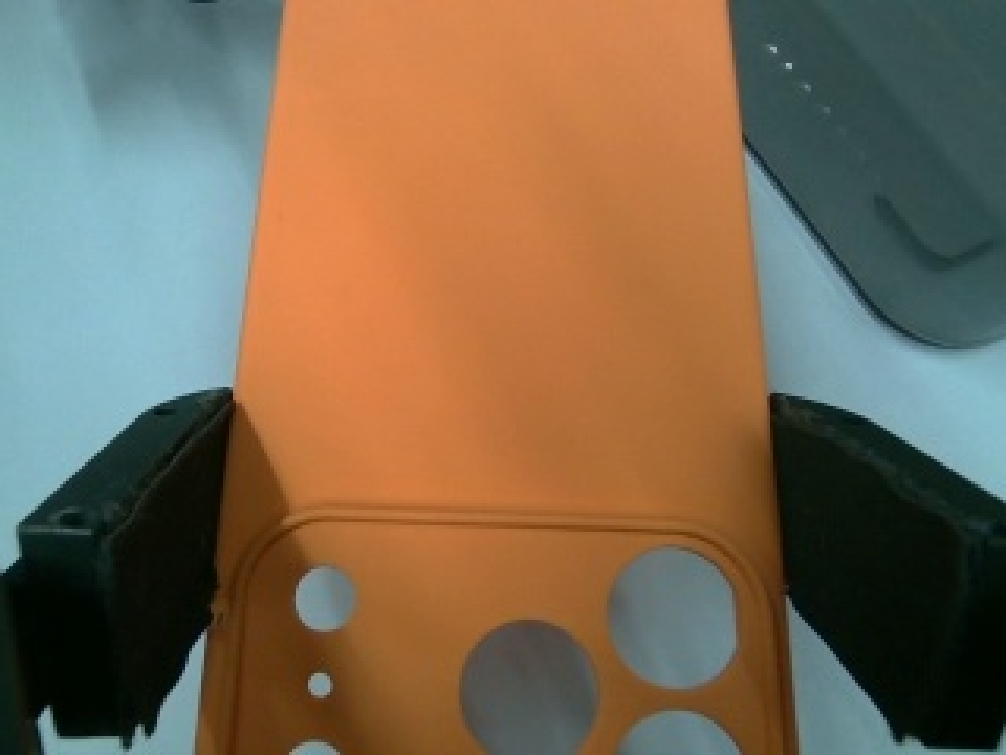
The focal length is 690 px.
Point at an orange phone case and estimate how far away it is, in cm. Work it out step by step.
Pixel: (504, 416)
Endpoints: (237, 377), (762, 377)
Span in pixels = 762 - 237 = 525 px
Physical span ~ 6.7 cm
Depth = focal length * physical span / span in pixels = 690 * 6.7 / 525 = 8.8 cm
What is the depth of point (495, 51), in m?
0.093
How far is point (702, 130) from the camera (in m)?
0.092
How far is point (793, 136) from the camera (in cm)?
16.9
